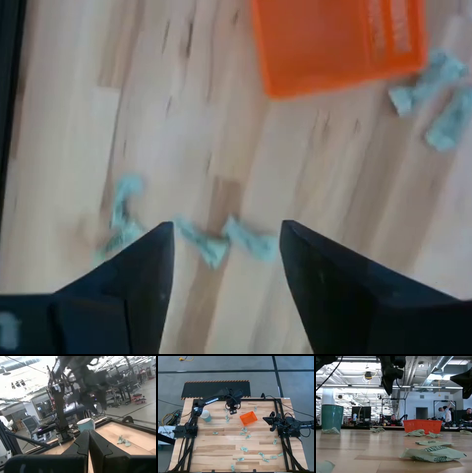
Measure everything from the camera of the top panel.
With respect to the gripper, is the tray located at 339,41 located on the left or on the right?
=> right
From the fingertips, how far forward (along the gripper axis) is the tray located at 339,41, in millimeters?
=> 196
